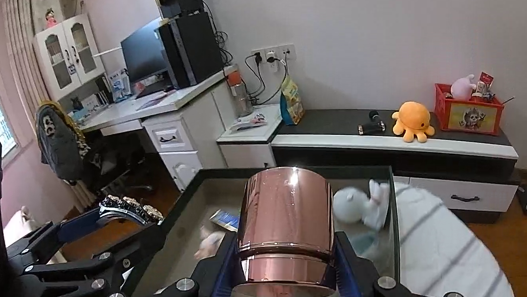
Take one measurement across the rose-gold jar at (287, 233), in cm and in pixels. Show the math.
Actual span ≈ 4.0 cm
Edges: (238, 233), (333, 233)
Span in pixels = 333 - 238 = 95 px
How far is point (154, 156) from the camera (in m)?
2.194
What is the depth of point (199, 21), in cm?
101.7
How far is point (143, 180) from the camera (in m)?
1.840
